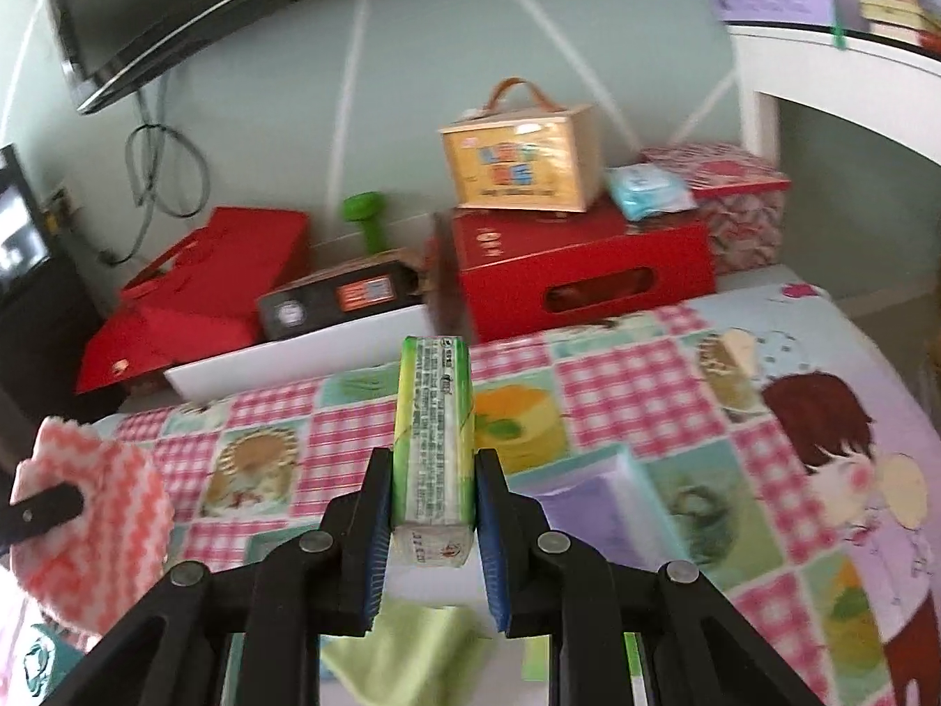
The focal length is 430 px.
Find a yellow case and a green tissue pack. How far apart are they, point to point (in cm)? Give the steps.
Yellow case: at (518, 171), depth ≈ 53.1 cm
Green tissue pack: at (434, 435), depth ≈ 10.7 cm
Gap in the image plane ≈ 28.5 cm
Depth gap = 53.1 - 10.7 = 42.4 cm
Distance = sqrt(gap in the image plane^2 + depth gap^2) = sqrt(28.5^2 + 42.4^2) = 51.1 cm
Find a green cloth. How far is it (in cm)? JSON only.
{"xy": [414, 665], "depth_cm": 18.3}
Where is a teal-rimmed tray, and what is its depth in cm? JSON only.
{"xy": [567, 470], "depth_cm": 27.5}
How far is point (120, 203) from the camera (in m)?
0.69
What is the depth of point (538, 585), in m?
0.07
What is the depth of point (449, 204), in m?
0.70
